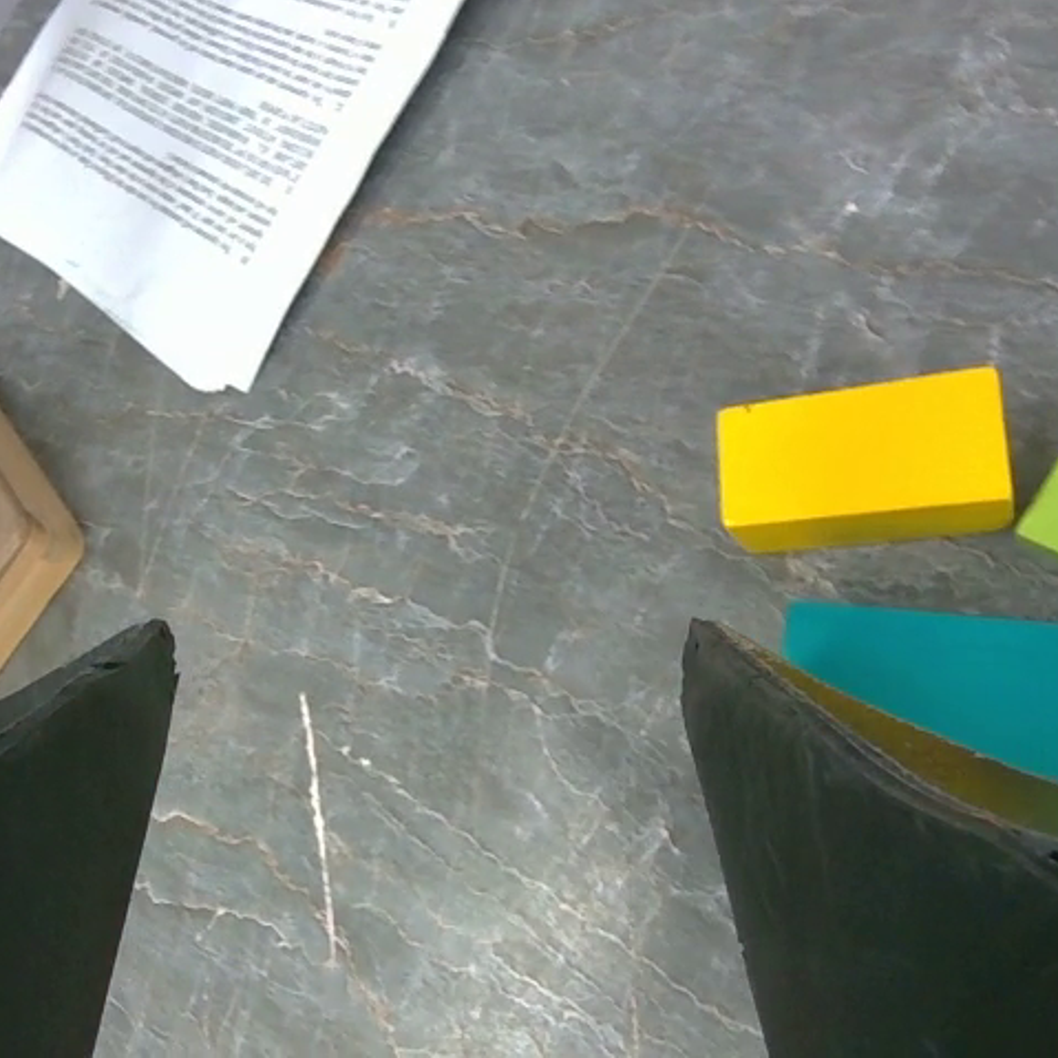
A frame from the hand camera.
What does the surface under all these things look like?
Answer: It is a grey, stone-like surface with pale and rusty-brown veins running through it.
Can you estimate how wide the yellow block at pixel 862,458 actually is (inches)? Reply in plain English.
Answer: About 1.2 inches.
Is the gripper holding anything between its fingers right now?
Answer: No, nothing between them
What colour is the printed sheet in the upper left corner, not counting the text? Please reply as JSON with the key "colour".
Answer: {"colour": "white"}
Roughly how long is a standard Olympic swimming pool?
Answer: An Olympic swimming pool is 50 metres long.
